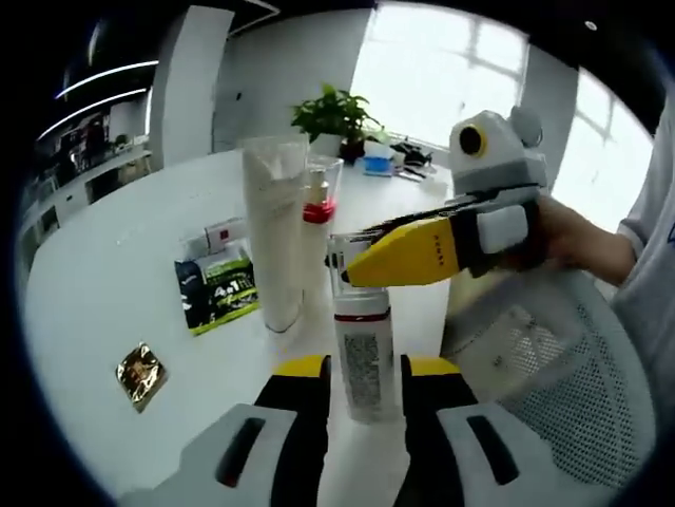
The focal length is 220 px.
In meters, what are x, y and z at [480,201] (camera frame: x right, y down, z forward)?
(0.091, -0.044, 0.147)

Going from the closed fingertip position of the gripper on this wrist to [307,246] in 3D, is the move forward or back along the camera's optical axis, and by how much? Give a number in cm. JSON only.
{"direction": "forward", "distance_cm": 5.5}

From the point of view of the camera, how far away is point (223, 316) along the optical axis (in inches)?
8.39

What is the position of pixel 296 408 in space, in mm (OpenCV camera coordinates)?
(-22, 51, 63)

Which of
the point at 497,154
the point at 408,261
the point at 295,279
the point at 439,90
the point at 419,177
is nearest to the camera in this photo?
the point at 408,261

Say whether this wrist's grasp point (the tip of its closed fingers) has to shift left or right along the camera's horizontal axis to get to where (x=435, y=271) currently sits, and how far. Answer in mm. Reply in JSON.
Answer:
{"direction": "right", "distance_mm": 34}

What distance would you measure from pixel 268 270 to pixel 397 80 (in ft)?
8.14

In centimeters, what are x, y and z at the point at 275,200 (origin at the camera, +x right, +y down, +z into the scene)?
(-4.9, -3.5, 12.0)

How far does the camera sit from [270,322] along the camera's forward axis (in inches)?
6.89

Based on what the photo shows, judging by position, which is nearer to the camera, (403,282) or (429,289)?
(403,282)

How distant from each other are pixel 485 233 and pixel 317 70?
2.81 m

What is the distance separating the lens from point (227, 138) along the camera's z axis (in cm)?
244.6

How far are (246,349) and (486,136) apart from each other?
0.28 metres

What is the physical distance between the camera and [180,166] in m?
0.68

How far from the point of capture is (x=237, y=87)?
201.0 cm

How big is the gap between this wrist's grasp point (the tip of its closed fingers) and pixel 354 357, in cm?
1.7

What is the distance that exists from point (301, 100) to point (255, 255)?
275.4cm

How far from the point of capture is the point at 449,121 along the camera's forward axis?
5.925ft

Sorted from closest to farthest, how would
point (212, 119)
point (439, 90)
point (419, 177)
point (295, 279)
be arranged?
point (295, 279)
point (419, 177)
point (439, 90)
point (212, 119)

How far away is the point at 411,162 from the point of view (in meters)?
1.23

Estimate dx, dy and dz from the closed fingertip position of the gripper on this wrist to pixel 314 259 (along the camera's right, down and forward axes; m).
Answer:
(-0.035, -0.051, 0.061)

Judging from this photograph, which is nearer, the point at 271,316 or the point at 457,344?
the point at 271,316

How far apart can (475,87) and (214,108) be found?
3327 millimetres

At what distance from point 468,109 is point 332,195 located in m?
2.35

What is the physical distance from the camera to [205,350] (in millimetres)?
175

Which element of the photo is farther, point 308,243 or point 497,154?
point 308,243

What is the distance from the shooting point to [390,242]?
0.09m
